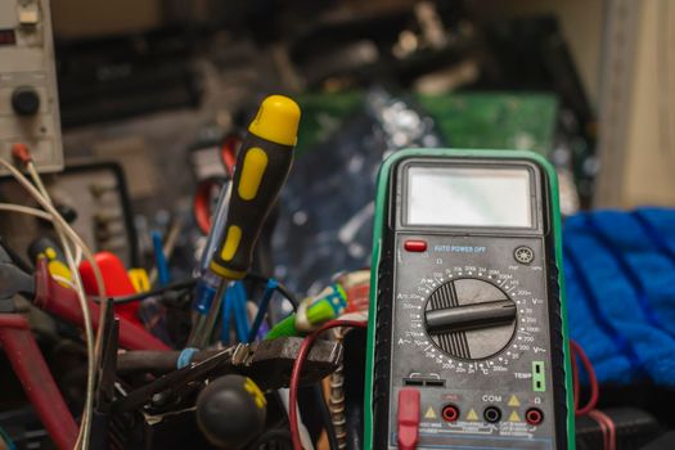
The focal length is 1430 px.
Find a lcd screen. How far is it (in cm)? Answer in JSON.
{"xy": [468, 197], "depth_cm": 80.8}
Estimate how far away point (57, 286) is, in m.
0.776
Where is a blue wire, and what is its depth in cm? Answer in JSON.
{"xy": [262, 307], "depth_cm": 80.9}
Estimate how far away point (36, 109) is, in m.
0.845
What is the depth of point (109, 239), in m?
0.946
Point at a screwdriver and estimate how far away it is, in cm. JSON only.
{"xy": [250, 203], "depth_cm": 74.7}
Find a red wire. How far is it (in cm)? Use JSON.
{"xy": [592, 379], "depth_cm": 83.8}
